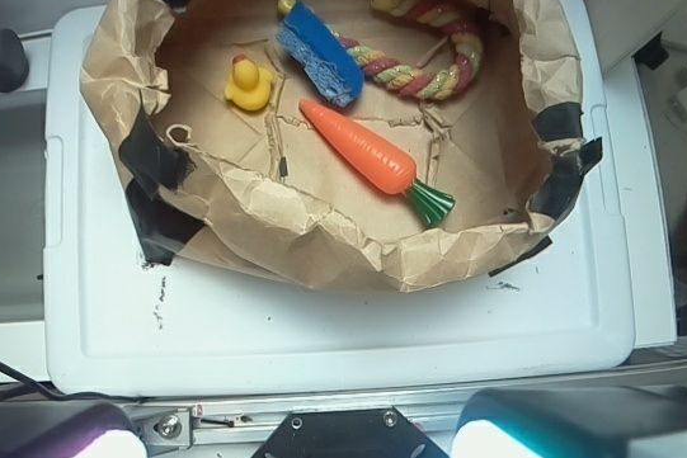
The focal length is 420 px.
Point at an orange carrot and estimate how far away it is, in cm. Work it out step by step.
Position in the image: (365, 154)
Endpoints: (299, 103), (447, 211)
Span in pixels = sqrt((447 - 299)**2 + (211 - 103)**2) = 183 px
Actual span ~ 12.6 cm
Depth = focal length * actual span / span in pixels = 420 * 12.6 / 183 = 28.9 cm
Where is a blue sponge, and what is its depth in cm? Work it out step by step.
Position in the image: (318, 52)
Endpoints: (300, 63), (335, 36)
Span in pixels = sqrt((335 - 300)**2 + (63 - 36)**2) = 44 px
Actual span ~ 3.0 cm
Depth = focal length * actual span / span in pixels = 420 * 3.0 / 44 = 28.6 cm
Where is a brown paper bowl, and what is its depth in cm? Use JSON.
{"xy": [281, 217], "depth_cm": 17.7}
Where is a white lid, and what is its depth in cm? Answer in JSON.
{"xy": [344, 325], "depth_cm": 28.5}
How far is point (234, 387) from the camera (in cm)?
28.3
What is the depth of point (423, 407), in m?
0.280
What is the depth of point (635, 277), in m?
0.282
